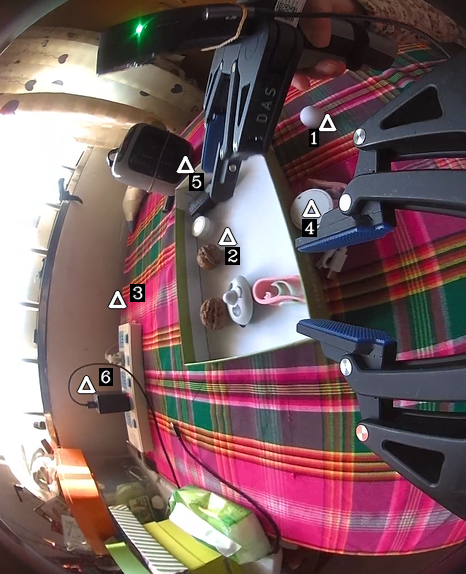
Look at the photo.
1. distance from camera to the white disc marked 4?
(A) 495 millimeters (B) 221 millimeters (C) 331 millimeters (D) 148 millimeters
D
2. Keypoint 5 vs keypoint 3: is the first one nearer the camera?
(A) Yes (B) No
A
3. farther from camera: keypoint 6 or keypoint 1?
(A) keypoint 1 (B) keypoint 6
B
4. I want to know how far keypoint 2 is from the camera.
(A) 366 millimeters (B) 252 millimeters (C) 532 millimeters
B
